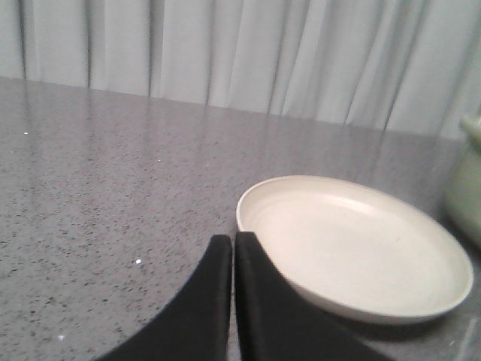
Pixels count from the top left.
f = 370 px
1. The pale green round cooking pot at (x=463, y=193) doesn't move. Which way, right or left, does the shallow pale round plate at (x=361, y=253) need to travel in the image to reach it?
right
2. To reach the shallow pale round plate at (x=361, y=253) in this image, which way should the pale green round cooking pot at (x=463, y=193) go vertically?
down
